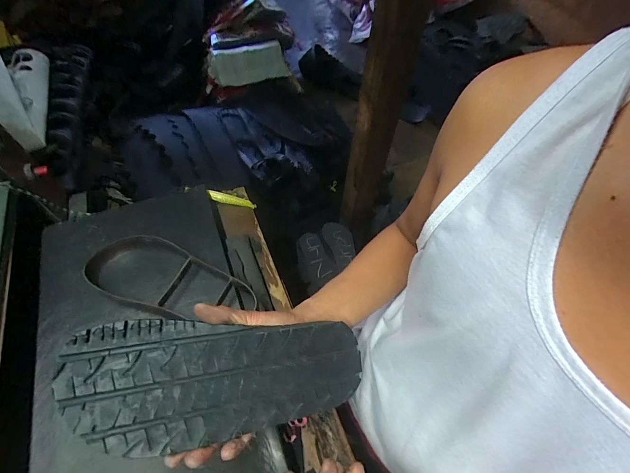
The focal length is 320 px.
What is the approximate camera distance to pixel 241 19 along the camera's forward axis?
1667mm

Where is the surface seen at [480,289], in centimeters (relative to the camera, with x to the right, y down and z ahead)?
(11.4, 3.7, 21.9)

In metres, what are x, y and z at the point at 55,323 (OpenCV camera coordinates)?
(-0.395, 0.132, 0.482)

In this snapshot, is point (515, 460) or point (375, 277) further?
point (375, 277)

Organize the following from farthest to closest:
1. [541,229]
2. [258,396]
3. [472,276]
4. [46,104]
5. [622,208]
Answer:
[46,104] > [258,396] > [472,276] > [541,229] > [622,208]

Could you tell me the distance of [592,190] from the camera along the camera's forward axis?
0.542 feet

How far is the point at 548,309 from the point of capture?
7.23 inches

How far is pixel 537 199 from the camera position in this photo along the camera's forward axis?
188 millimetres

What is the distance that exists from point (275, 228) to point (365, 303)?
1271mm

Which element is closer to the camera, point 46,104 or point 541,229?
point 541,229

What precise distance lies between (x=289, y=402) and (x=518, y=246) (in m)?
0.241

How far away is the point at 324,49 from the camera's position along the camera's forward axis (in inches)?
86.87

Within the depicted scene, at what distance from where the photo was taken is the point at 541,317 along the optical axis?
18.8 centimetres

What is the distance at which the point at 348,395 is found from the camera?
0.332m

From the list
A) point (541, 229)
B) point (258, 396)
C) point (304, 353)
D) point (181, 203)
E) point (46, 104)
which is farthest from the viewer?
point (46, 104)

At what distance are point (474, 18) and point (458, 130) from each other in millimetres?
2121

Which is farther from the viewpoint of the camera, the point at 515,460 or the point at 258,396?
the point at 258,396

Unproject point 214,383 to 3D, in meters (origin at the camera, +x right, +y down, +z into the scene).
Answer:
(-0.092, 0.135, 0.290)

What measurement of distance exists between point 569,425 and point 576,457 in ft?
0.069

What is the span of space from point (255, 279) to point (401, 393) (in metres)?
0.315

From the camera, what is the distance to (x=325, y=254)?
3.639 feet

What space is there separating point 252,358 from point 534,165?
0.905ft

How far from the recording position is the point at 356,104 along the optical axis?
209.7cm
